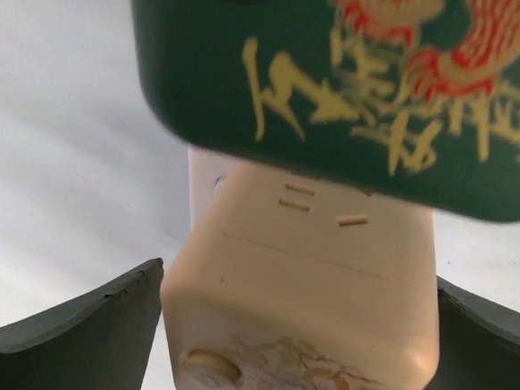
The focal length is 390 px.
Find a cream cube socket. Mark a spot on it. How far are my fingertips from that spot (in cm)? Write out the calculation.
Where the fingertips would meet: at (277, 265), depth ~ 14.9 cm
Cream cube socket: at (302, 288), depth ~ 7.5 cm
Ahead = object depth - fingertip depth = 7.5 - 14.9 = -7.4 cm
Right of the fingertips ~ 0.6 cm
Down from the fingertips ~ -0.5 cm
Distance = sqrt(ahead**2 + right**2 + down**2) = sqrt((-7.4)**2 + 0.6**2 + (-0.5)**2) = 7.4 cm
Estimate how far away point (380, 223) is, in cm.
8.7
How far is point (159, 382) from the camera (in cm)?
33.4
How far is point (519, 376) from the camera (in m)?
0.068
